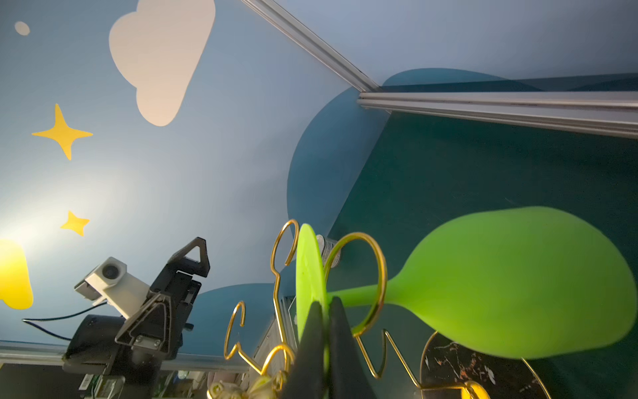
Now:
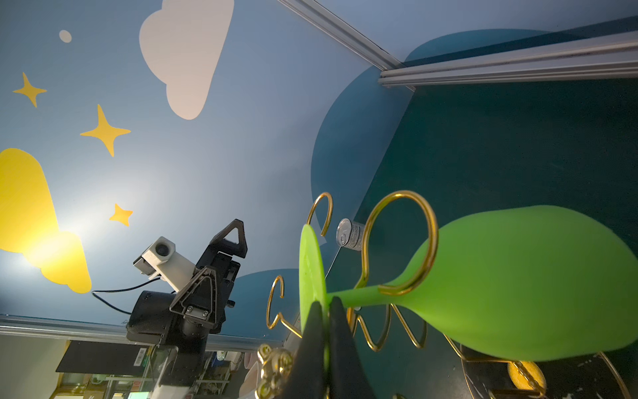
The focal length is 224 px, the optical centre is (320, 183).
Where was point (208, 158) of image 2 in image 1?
[179, 167]
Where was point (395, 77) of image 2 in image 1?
[374, 100]
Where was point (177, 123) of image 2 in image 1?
[146, 129]
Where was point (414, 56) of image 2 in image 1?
[390, 82]
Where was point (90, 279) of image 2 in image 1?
[32, 294]
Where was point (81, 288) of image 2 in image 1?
[21, 304]
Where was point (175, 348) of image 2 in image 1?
[122, 379]
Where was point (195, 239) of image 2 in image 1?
[160, 251]
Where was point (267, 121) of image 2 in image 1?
[244, 133]
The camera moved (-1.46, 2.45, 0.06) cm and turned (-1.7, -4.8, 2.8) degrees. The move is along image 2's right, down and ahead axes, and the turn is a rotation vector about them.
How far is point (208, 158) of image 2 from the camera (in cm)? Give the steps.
In image 1: (179, 167)
Lens distortion: small
Without the rotation = (179, 167) rotated by (1.7, 4.8, -2.8) degrees = (203, 167)
Disparity in y = 167 - 158 = 9 px, too small to triangulate
Depth ~ 61.7 cm
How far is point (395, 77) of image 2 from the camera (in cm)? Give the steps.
In image 1: (374, 100)
Lens distortion: small, but non-square pixels can throw off triangulation
Depth ~ 59.3 cm
